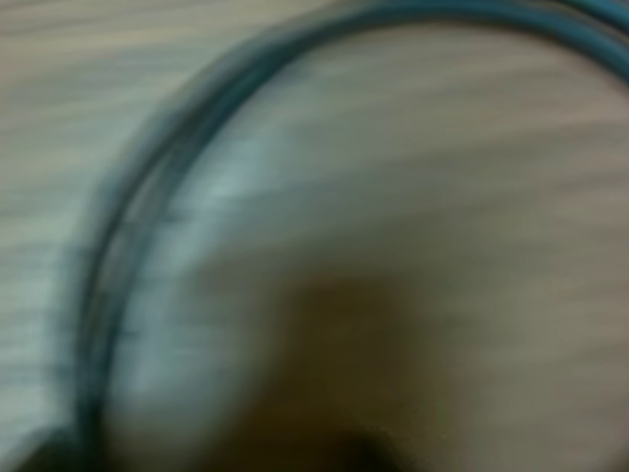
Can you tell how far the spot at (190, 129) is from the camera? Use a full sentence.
The distance between the lens and the spot at (190, 129) is 10.1 centimeters.
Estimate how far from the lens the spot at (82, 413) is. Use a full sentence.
The spot at (82, 413) appears at a camera distance of 9.4 centimeters.
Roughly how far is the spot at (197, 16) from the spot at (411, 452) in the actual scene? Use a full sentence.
The Euclidean distance from the spot at (197, 16) to the spot at (411, 452) measures 8.9 centimeters.
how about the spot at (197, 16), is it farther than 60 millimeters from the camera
yep
